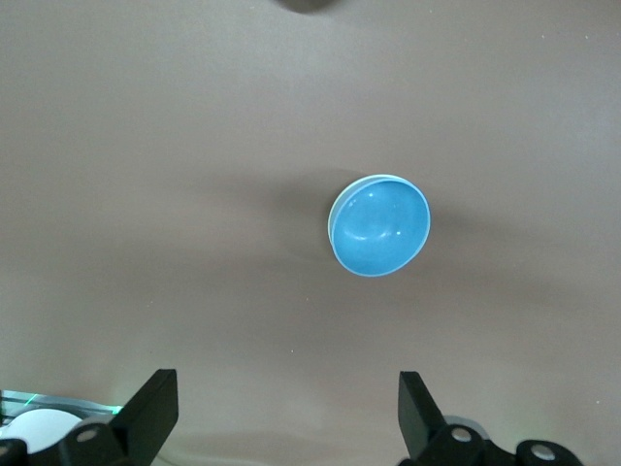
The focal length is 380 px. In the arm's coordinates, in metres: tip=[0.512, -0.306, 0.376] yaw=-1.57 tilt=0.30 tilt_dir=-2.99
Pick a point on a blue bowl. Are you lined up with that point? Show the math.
Blue bowl: pixel (380, 225)
Where the gripper would land: (292, 179)
Offset right in the picture: about 0.123 m
Offset up in the picture: about -0.067 m
Picture right, in the arm's axes = (cos(yaw), sin(yaw)) = (cos(-1.57), sin(-1.57)) = (0.001, -1.000)
Picture up, in the arm's axes = (-sin(yaw), cos(yaw)) = (1.000, 0.001)
Move = offset right * picture right + offset up * picture up = 0.123 * (0.001, -1.000) + (-0.067) * (1.000, 0.001) = (-0.067, -0.123) m
Target = tip + move = (0.512, -0.306) + (-0.067, -0.123) = (0.445, -0.429) m
Length of the move = sqrt((-0.067)^2 + (-0.123)^2) = 0.140 m
Lined up (within 0.02 m)? 0.140 >= 0.02, so no
